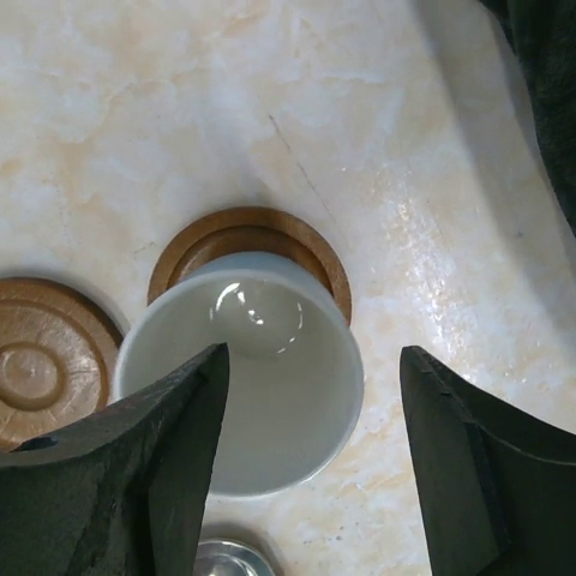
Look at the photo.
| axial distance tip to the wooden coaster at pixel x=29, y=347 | 6.0 centimeters |
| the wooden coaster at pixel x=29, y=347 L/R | left |
